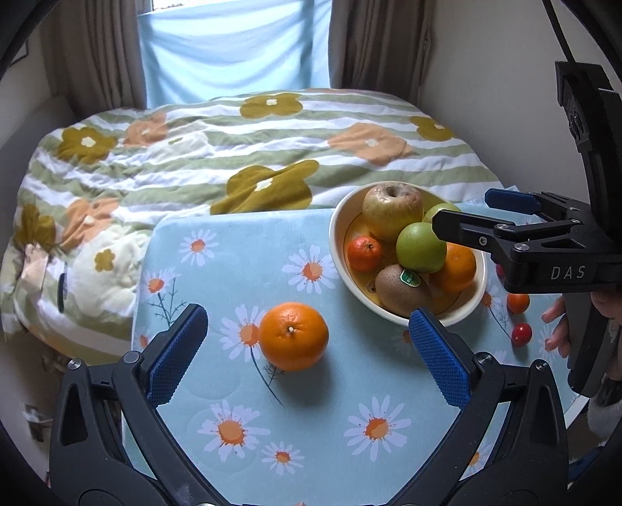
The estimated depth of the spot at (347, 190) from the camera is 23.7 in.
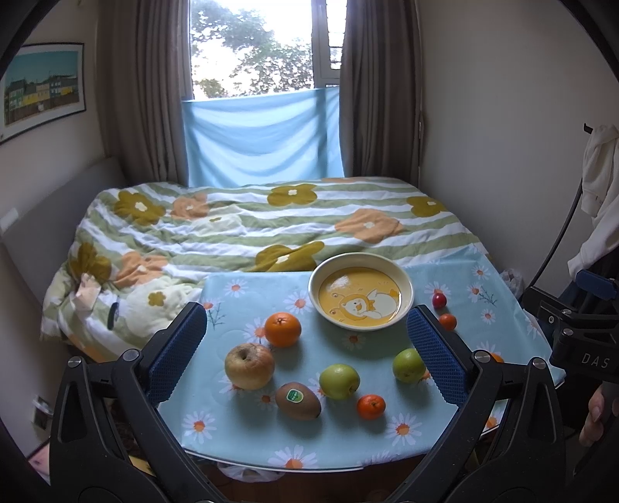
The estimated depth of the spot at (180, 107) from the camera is 48.6 in.
